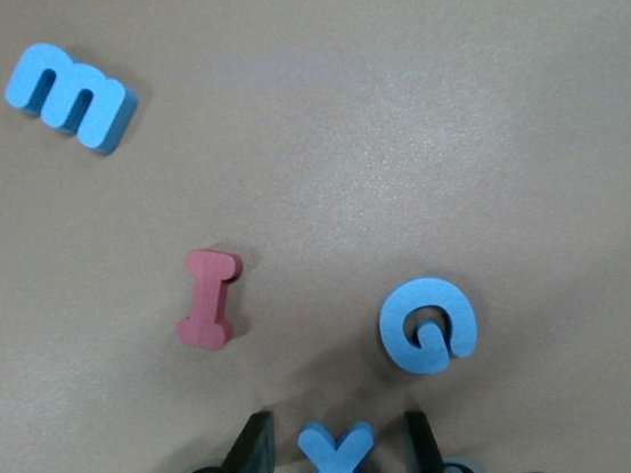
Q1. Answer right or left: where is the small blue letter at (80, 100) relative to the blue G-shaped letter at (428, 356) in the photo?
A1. left

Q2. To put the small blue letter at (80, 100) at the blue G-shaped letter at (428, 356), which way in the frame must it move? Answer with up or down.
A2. down

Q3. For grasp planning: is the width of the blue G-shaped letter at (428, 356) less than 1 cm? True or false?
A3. false

